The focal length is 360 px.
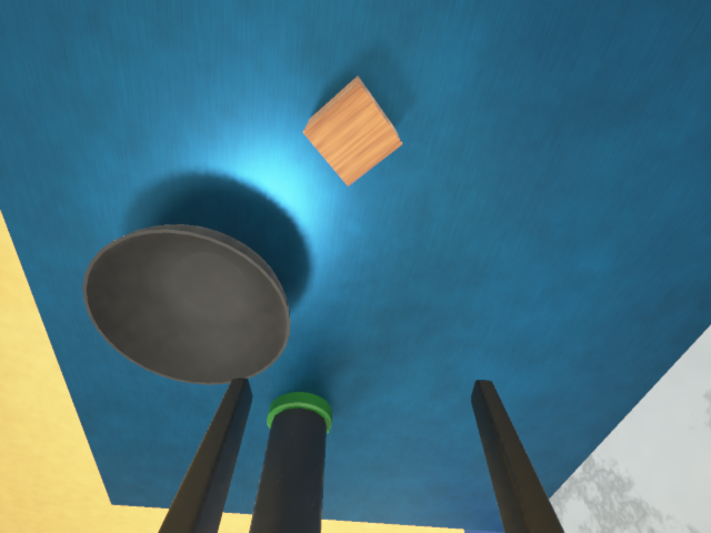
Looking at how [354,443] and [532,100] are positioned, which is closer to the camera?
[532,100]

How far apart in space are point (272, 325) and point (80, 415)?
14.17 inches

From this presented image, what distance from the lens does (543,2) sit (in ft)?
0.87

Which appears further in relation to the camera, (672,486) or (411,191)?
(672,486)

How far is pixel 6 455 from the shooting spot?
189.1 centimetres

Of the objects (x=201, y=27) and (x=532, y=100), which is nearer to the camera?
(x=201, y=27)

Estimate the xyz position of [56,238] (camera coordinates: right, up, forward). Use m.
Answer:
(-0.300, 0.028, 0.363)

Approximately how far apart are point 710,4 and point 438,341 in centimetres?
37.1

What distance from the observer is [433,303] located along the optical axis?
0.41 meters

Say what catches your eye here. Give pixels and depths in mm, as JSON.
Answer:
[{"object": "bowl", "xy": [188, 303], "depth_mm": 403}, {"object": "cube", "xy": [352, 132], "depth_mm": 262}]

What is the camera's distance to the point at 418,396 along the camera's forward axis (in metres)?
0.50

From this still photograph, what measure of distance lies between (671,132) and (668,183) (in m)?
0.05

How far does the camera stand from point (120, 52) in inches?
10.94

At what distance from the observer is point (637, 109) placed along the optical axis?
0.996ft

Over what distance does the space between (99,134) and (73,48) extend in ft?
0.21

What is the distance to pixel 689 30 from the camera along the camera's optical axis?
0.899ft

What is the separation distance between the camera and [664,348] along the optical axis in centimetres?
45.5

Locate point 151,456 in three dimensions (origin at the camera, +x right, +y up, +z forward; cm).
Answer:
(-32.3, -30.1, 57.3)
